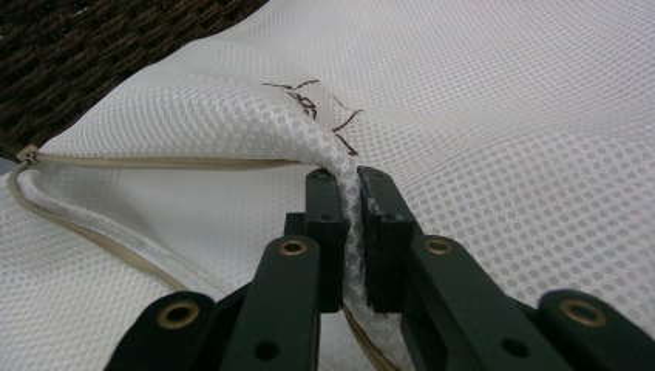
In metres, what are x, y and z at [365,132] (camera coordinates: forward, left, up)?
(0.184, -0.021, 0.029)

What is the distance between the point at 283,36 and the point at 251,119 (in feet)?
0.620

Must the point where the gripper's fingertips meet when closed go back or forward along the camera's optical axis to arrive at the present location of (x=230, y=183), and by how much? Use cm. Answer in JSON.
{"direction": "forward", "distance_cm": 6.0}

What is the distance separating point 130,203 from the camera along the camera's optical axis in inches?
6.77

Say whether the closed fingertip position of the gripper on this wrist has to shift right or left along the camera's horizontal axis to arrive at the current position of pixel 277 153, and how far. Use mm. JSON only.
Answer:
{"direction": "left", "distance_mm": 25}

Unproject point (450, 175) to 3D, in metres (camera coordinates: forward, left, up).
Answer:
(0.138, -0.051, 0.004)

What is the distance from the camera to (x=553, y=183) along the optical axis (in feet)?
0.389

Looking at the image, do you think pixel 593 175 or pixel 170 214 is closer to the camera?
pixel 593 175

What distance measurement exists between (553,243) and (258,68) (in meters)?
0.196

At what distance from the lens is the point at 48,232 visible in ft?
0.524

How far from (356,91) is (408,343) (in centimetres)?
16.6

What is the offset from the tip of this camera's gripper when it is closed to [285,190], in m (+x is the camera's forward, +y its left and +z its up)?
(0.052, 0.029, 0.004)

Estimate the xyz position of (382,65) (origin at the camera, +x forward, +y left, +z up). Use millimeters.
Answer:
(221, -37, 79)

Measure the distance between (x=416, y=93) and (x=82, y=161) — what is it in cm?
17.8

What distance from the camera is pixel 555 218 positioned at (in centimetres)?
10.9

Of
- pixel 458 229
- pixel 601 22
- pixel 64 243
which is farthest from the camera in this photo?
pixel 601 22

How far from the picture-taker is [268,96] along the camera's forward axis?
0.114 meters

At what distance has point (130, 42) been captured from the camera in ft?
0.742

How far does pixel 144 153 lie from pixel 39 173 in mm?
77

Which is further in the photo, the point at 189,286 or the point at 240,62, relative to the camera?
the point at 240,62

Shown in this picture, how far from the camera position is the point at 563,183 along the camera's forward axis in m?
0.118

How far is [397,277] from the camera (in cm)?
8.1

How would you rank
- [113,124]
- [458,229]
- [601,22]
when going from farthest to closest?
[601,22] > [113,124] > [458,229]

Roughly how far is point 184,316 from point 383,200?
0.171ft

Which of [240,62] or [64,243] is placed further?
[240,62]

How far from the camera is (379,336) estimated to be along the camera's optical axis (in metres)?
0.089

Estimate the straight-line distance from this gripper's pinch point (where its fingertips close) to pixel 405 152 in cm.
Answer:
6.6
